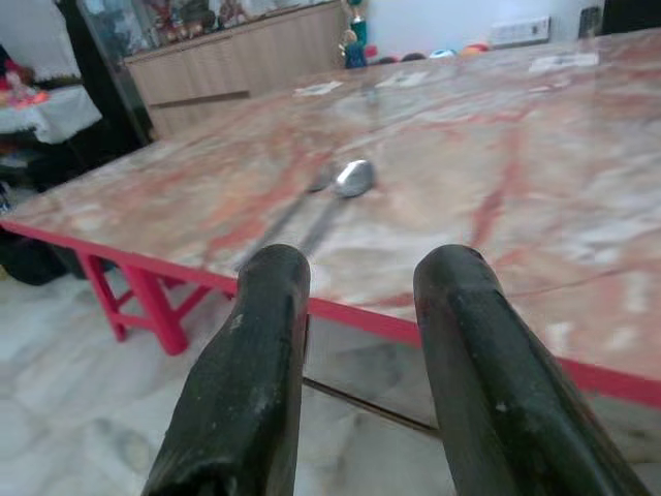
Depth-wise, which is further back, the surface at (515, 134) or the surface at (274, 229)?

surface at (515, 134)

the camera and the surface at (656, 234) more than 30 inches apart?

No.

From this vantage point, how far off is the surface at (422, 228) (inches)?

13.1

Say the depth of the surface at (567, 144). [inches]

16.8

Does the surface at (447, 186) fall at a range of less than 7 inches from the camera?

No.

What's the distance to the surface at (414, 134) from the camera position (inches)?

21.1

